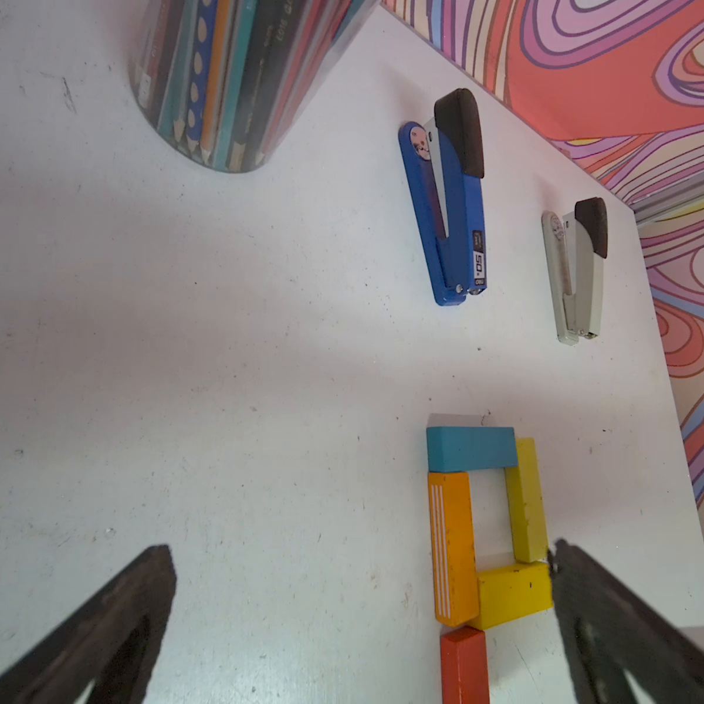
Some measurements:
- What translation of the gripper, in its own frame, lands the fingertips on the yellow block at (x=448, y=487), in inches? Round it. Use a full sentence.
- In the end effector's own frame, reaching the yellow block at (x=448, y=487) takes a move of 2 in to the right, 4 in down and 5 in forward.
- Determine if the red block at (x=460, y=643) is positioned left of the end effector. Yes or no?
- No
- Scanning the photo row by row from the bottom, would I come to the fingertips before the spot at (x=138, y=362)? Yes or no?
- Yes.
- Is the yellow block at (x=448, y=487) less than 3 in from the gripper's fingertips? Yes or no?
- No
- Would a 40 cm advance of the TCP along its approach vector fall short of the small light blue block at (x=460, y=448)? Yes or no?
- No
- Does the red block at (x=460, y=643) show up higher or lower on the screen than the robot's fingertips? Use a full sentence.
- In the picture, the red block at (x=460, y=643) appears lower than the robot's fingertips.
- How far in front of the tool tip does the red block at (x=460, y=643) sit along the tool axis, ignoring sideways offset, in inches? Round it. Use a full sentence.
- For the fingertips to be even with the red block at (x=460, y=643), the arm must advance 3 in.
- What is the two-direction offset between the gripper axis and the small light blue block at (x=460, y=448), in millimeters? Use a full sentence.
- The in-plane displacement from the gripper axis to the small light blue block at (x=460, y=448) amounts to 71 mm to the right and 96 mm down.
